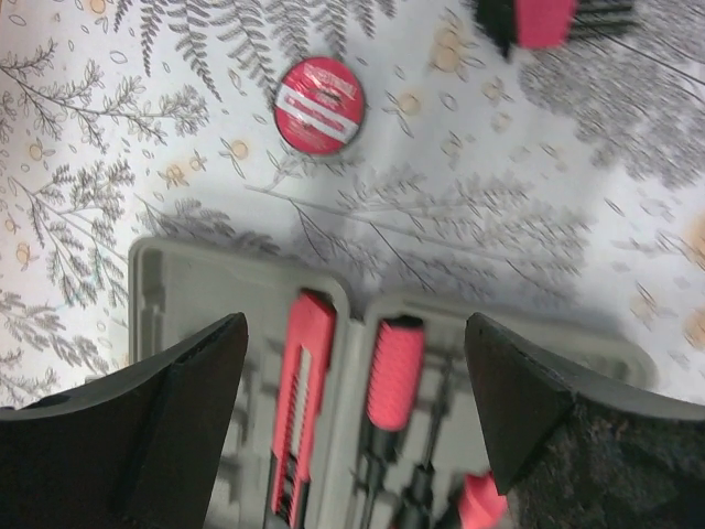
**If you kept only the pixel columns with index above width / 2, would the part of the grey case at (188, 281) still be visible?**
no

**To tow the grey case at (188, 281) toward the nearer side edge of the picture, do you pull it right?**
no

